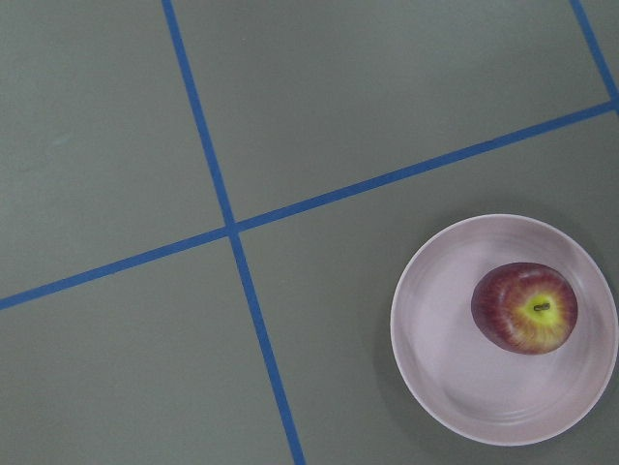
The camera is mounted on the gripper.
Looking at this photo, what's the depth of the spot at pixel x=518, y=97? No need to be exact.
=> approximately 45 centimetres
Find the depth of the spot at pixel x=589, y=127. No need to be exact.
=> approximately 44 centimetres
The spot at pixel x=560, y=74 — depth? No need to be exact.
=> approximately 45 centimetres
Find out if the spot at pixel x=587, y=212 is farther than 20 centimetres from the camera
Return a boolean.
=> true
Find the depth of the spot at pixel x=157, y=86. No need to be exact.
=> approximately 47 centimetres
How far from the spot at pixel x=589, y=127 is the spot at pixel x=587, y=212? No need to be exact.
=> approximately 9 centimetres
